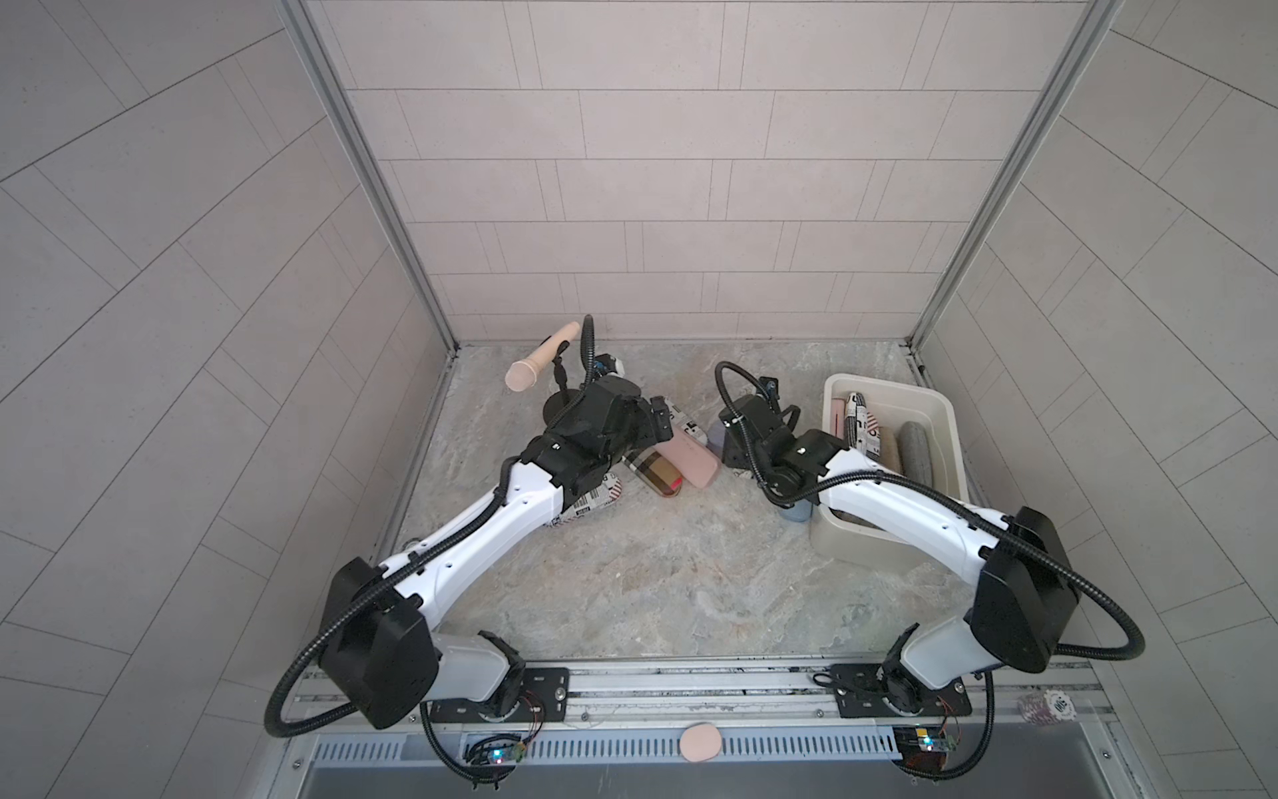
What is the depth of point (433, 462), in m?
1.000
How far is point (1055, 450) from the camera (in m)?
0.836
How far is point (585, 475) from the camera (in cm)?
55.7
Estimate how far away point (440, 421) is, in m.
1.070
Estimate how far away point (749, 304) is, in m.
1.192
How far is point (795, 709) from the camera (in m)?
0.731
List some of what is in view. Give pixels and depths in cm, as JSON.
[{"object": "brown plaid glasses case", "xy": [647, 462], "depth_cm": 96.4}, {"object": "beige microphone head", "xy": [522, 374], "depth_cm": 82.4}, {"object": "small patterned roll", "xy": [1051, 707], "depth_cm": 67.4}, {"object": "black microphone stand", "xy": [560, 374], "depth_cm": 98.6}]
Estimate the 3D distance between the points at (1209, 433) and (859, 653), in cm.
55.2
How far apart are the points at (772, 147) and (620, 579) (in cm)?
82.1
